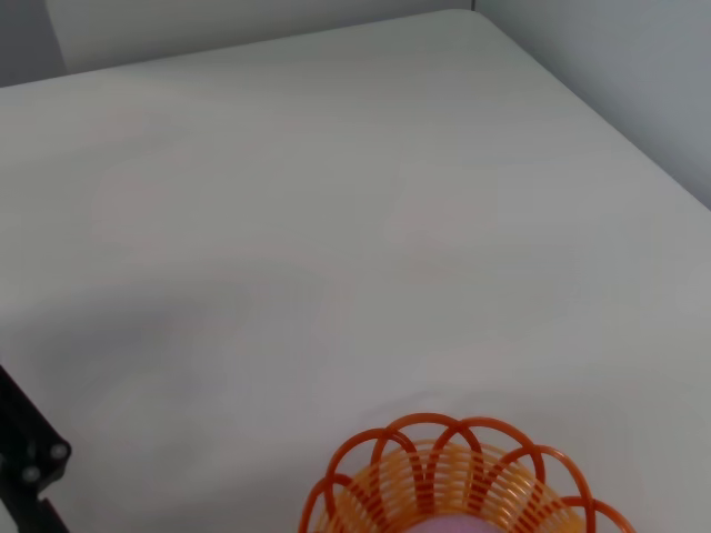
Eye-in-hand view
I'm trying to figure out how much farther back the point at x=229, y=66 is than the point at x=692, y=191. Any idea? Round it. Around 5 in deeper.
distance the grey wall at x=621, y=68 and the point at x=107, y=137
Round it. About 15 in.
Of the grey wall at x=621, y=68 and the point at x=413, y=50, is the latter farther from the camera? yes
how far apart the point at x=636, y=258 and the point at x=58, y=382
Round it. ~13 in
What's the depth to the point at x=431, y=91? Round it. Somewhere near 22 in.
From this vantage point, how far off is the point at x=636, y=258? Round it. Its depth is about 16 in.
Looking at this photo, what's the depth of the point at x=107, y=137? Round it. Maybe 20 in.
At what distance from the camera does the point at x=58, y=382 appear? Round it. Approximately 14 in.
